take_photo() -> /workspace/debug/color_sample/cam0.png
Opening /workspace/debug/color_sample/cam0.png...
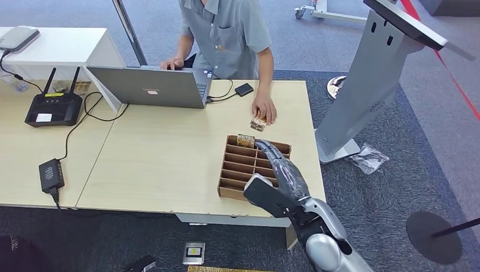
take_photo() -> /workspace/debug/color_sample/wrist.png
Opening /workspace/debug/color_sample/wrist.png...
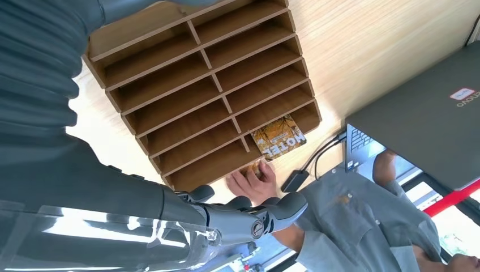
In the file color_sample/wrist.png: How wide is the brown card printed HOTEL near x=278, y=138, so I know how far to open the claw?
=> About 6 centimetres across.
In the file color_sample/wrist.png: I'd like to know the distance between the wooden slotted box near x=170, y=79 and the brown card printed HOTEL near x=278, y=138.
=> Straight line: 14 centimetres.
